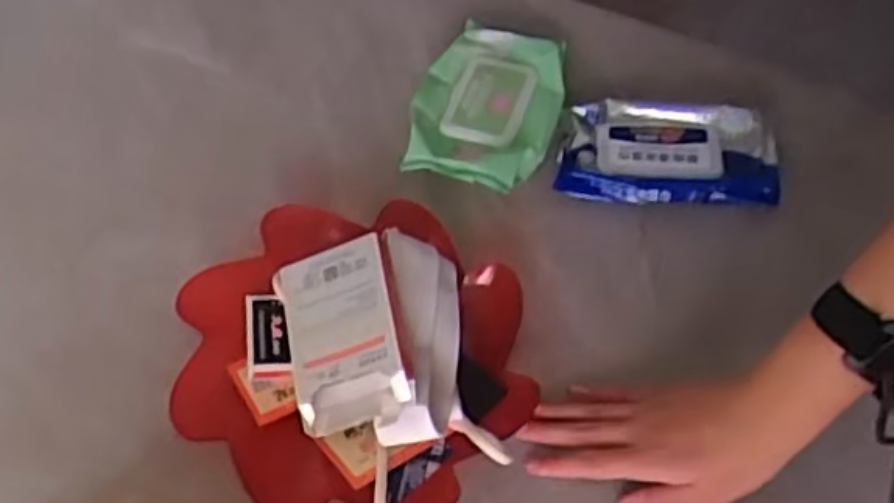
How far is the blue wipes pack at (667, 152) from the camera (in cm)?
70.9
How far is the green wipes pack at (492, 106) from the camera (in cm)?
72.7
